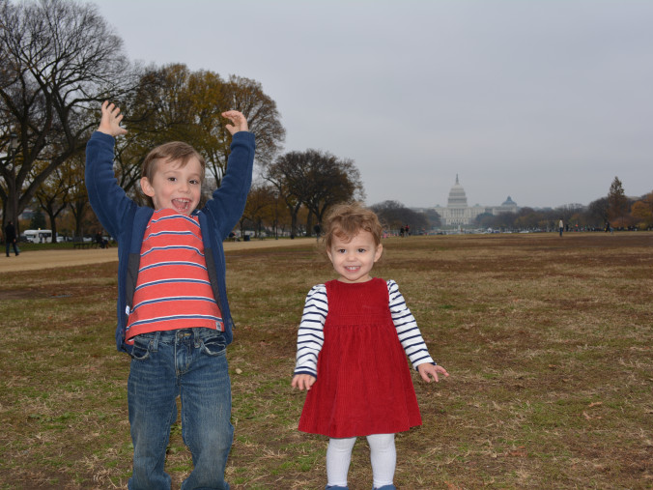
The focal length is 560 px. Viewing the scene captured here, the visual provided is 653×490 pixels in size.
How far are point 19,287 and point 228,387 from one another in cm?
1257

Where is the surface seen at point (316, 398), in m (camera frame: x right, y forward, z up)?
(-0.05, 2.77, -0.76)

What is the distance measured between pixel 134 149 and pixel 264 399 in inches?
1476

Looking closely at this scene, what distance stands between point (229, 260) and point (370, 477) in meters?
22.2

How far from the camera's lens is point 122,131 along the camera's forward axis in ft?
9.68

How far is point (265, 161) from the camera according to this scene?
51.8 m

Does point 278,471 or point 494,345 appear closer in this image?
point 278,471

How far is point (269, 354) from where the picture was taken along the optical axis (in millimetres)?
6211

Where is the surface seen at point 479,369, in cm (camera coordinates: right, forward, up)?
(148, 537, -120)

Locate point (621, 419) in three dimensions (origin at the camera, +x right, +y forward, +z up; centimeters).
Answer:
(209, 392, -124)

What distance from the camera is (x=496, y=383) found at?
491 centimetres

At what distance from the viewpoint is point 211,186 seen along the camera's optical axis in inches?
2235

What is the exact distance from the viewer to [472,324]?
25.2 feet

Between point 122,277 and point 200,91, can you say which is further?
point 200,91

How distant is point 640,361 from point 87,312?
802cm

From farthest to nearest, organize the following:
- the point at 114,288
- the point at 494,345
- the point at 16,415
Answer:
the point at 114,288
the point at 494,345
the point at 16,415

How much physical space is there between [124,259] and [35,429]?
7.12 feet

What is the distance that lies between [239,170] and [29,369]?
159 inches

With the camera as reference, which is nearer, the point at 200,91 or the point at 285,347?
the point at 285,347

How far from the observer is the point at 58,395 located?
4802 millimetres

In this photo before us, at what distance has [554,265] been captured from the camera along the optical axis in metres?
17.8

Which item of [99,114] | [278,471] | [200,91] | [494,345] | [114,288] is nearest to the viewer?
[278,471]

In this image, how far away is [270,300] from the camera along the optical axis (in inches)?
420
